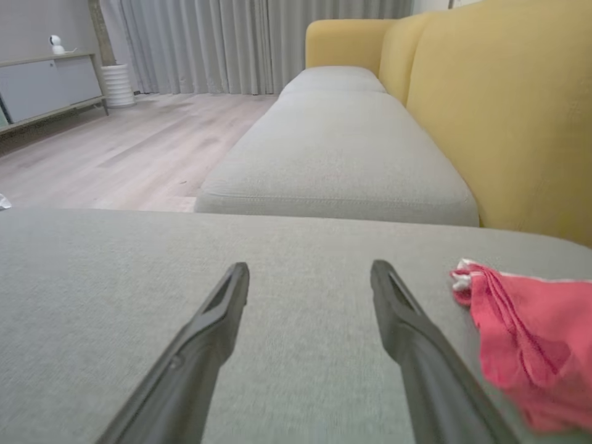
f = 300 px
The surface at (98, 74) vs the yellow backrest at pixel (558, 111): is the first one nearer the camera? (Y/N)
N
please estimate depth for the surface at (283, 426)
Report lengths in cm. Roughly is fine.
18 centimeters from the camera.
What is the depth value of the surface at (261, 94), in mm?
It's about 3559 millimeters away.
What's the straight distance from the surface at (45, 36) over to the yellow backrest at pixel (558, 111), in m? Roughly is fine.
Roughly 3.40 meters.
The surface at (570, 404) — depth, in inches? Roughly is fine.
Depth: 6 inches.
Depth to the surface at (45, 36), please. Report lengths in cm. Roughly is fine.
Around 248 centimeters.
